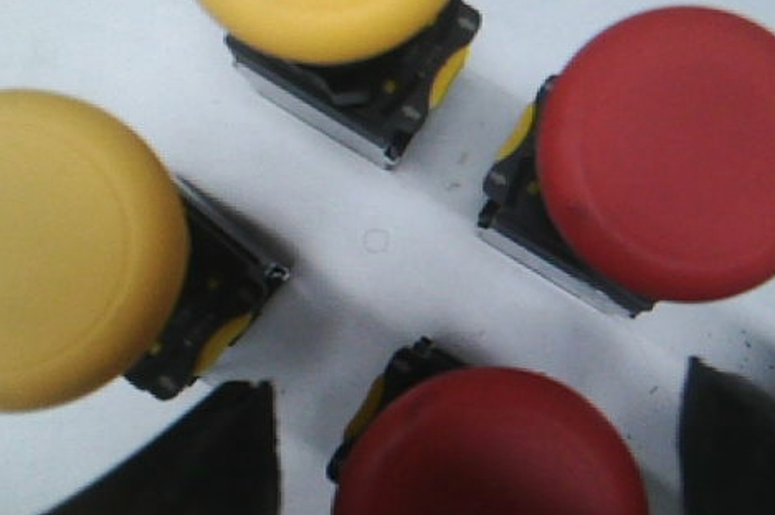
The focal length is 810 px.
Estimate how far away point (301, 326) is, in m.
0.170
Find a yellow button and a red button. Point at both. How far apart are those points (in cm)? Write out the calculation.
Yellow button: pixel (65, 213), depth ≈ 9.5 cm
Red button: pixel (689, 155), depth ≈ 10.2 cm
Difference across the image ≈ 7.5 cm
Depth difference = 10.2 - 9.5 = 0.7 cm
Straight-line distance = sqrt(difference across the image^2 + depth difference^2) = sqrt(7.5^2 + 0.7^2) = 7.5 cm
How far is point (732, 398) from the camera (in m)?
0.107
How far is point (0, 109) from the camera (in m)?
0.096
